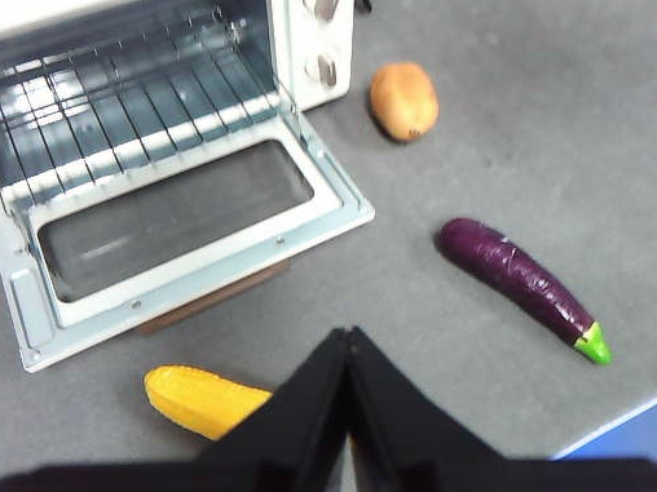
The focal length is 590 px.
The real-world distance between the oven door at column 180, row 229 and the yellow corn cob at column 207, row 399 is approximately 18.7 centimeters.
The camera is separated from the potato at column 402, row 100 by 56.1 centimeters.
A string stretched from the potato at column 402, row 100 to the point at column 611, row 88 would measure 25.8 centimeters.
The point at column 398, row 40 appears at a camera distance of 68.6 centimeters.
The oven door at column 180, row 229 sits 55.2 centimeters from the camera.
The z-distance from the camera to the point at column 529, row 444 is 44.9 centimeters.
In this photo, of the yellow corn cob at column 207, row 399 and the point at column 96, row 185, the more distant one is the point at column 96, row 185.
